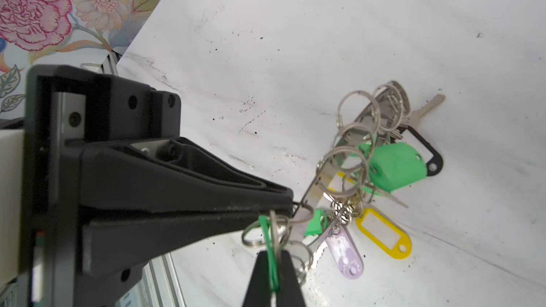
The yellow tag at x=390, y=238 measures 2.3cm across.
